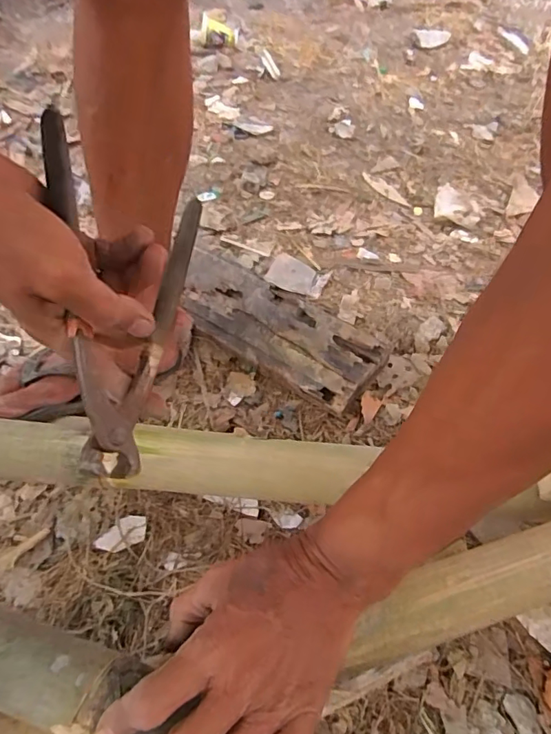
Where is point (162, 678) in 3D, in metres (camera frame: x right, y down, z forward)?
(-0.058, 0.162, 0.258)

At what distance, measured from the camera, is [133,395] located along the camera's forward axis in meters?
0.348

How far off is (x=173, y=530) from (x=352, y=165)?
0.858m

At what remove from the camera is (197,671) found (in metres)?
0.257

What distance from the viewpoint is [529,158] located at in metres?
1.142

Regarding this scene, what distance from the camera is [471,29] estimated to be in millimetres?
1516

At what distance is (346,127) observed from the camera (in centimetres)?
118.9

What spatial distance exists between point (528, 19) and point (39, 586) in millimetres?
2043

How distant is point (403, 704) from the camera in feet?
1.437

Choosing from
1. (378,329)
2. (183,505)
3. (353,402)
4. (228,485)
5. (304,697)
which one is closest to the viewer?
(304,697)

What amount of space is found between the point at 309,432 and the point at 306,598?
14.70 inches

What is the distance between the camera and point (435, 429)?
0.759ft

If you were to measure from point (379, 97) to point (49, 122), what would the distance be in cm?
114.4

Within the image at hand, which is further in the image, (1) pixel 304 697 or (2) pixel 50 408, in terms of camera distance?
(2) pixel 50 408

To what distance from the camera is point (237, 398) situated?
695 millimetres

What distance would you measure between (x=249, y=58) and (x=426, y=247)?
0.824 metres

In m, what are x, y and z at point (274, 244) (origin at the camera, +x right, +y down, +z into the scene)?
(0.003, -0.213, 0.925)

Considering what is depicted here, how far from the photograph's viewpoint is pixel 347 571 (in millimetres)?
298

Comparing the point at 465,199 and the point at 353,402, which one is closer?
the point at 353,402

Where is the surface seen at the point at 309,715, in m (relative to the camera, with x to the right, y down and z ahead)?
(0.019, 0.192, 0.265)

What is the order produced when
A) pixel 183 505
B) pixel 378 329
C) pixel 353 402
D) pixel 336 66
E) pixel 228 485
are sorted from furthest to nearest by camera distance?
1. pixel 336 66
2. pixel 378 329
3. pixel 353 402
4. pixel 183 505
5. pixel 228 485

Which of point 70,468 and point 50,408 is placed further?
point 50,408

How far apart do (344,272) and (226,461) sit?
50.7 centimetres
